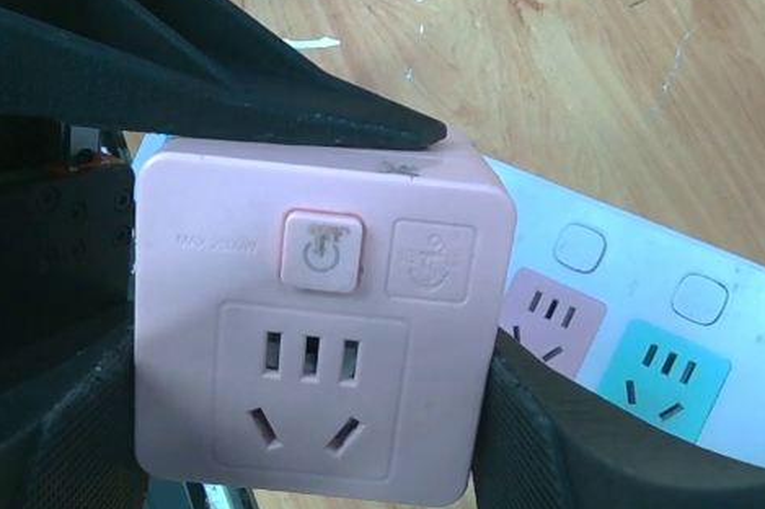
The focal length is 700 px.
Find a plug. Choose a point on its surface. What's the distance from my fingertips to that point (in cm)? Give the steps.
Where the fingertips would meet: pixel (314, 326), depth ≈ 14.9 cm
Plug: pixel (322, 258), depth ≈ 10.6 cm
Forward = object depth − fingertip depth = 10.6 − 14.9 = -4.3 cm
Right of the fingertips ≈ 0.3 cm
Down from the fingertips ≈ -1.6 cm
Total distance = √(forward² + right² + down²) = √((-4.3)² + 0.3² + (-1.6)²) = 4.6 cm
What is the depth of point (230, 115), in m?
0.115
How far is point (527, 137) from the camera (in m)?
0.291
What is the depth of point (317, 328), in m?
0.110
